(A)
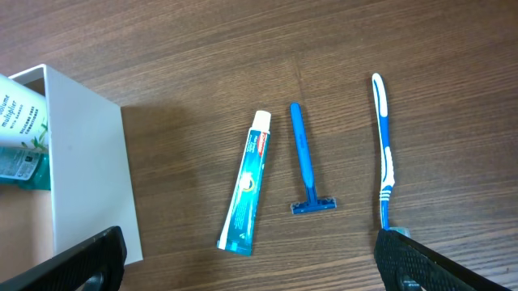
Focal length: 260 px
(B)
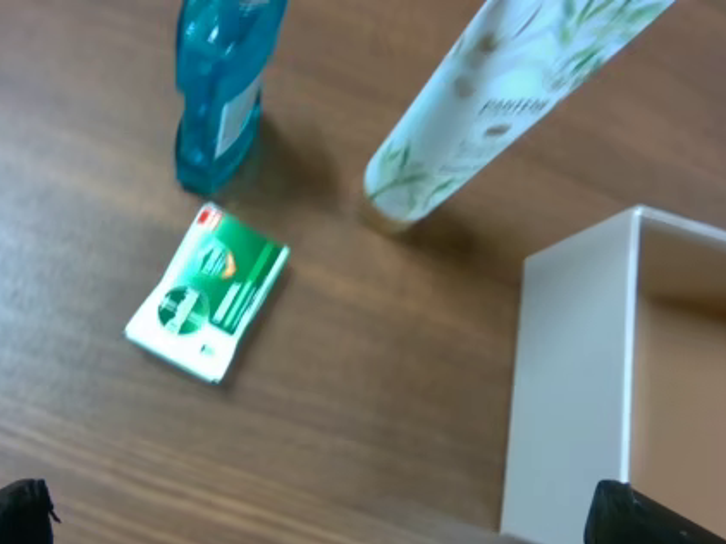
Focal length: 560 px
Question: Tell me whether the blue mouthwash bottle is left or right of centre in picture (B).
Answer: left

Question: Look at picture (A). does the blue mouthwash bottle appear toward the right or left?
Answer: left

